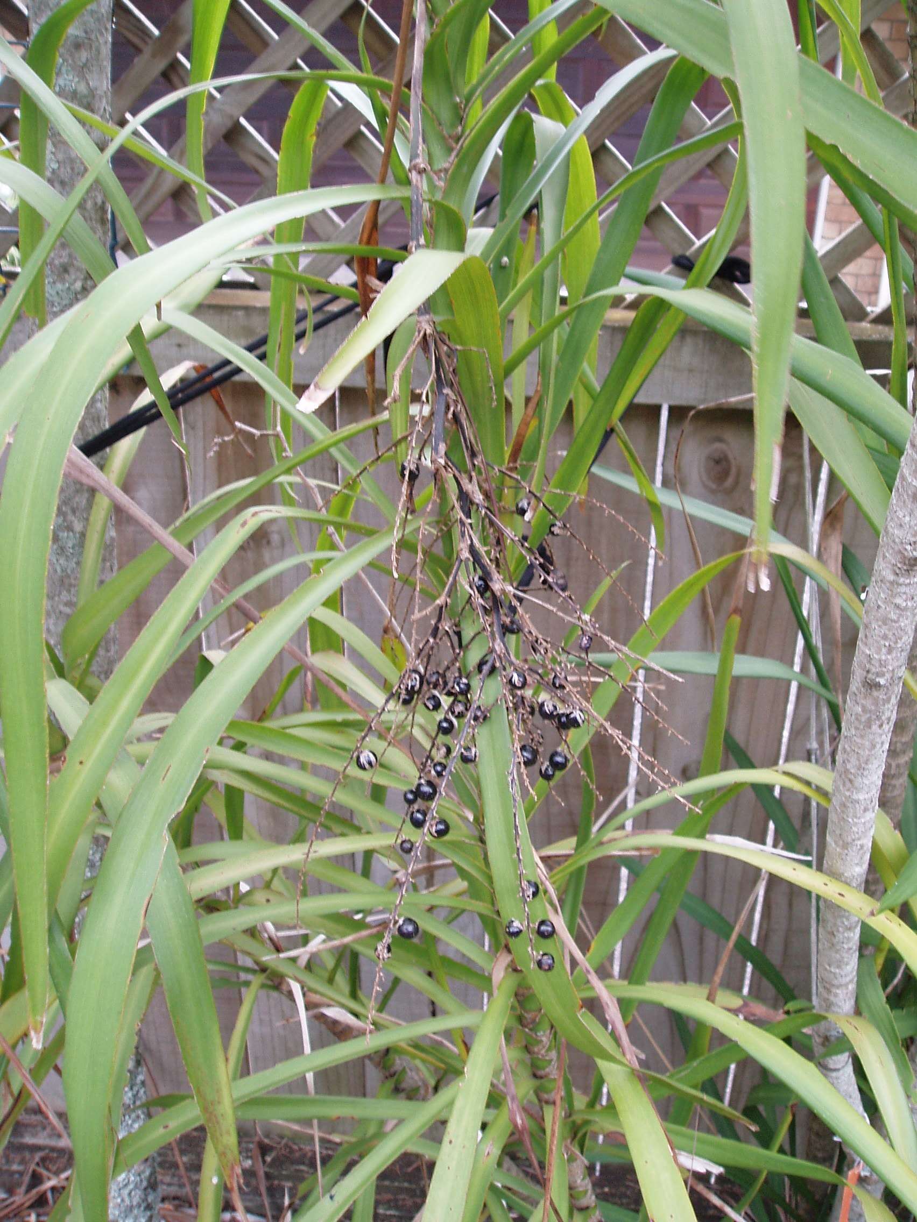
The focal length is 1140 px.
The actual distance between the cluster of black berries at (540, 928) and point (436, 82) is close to 409mm.
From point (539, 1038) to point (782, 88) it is 515mm.
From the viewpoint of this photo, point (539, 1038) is 667mm away.
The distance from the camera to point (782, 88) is 390mm.
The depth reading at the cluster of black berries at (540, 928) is 549mm.
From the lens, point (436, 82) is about 544mm away.
